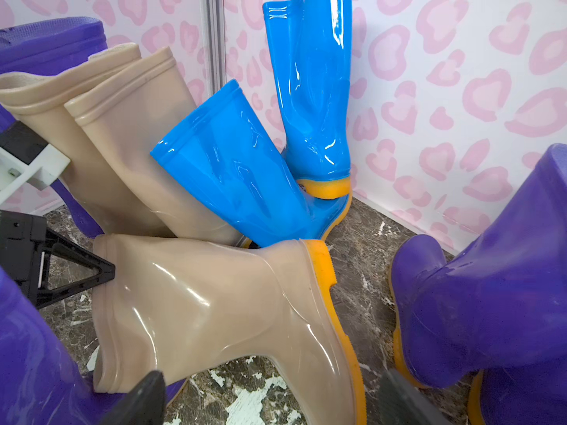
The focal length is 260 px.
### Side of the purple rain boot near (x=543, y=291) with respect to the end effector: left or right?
right

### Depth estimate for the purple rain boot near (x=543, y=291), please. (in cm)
17.5

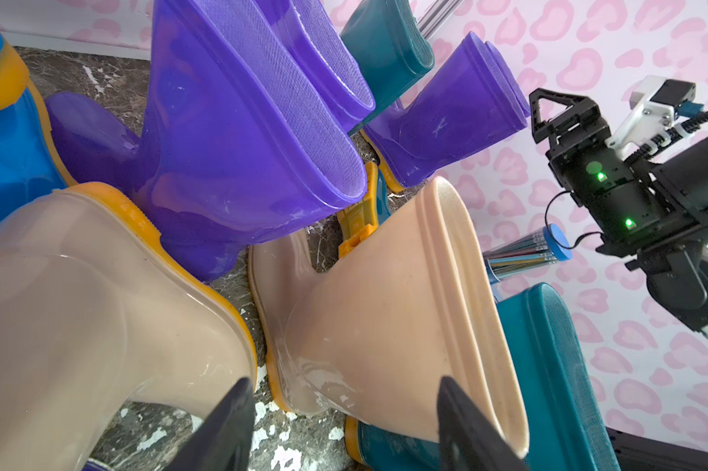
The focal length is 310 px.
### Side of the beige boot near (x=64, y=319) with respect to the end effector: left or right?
left

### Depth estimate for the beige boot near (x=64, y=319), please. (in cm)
16.2

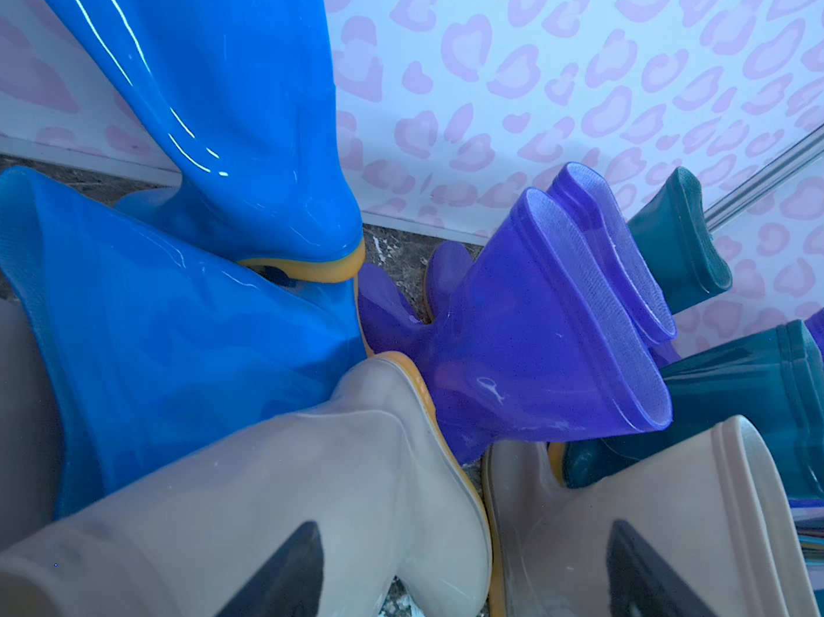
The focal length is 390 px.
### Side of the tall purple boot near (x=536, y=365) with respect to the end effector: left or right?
right

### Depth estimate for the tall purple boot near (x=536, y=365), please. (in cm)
27.6

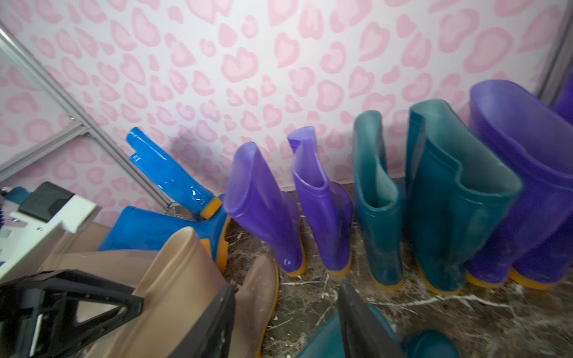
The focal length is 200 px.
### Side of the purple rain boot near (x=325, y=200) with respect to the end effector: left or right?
right

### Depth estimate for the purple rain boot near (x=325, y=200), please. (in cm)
25.4

